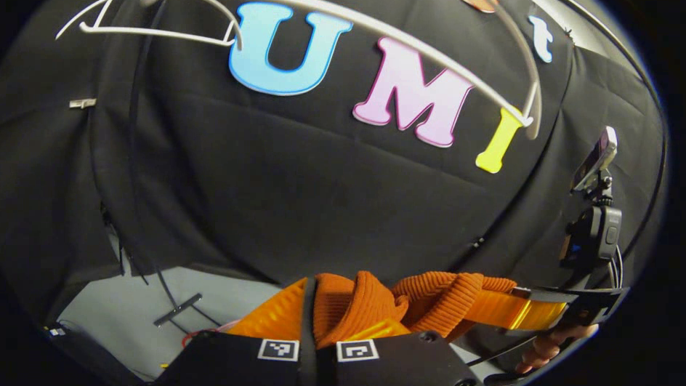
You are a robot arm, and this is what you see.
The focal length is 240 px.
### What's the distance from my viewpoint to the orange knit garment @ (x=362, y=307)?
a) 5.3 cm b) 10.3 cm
b

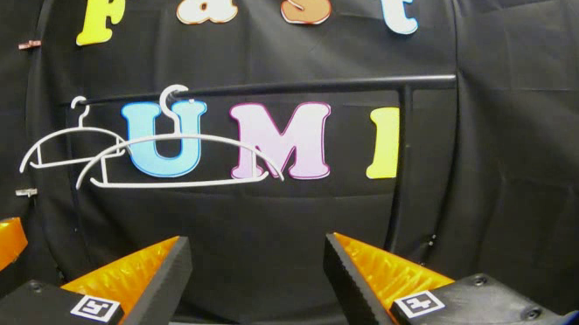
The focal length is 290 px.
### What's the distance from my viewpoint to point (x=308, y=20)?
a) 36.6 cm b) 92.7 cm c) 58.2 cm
b

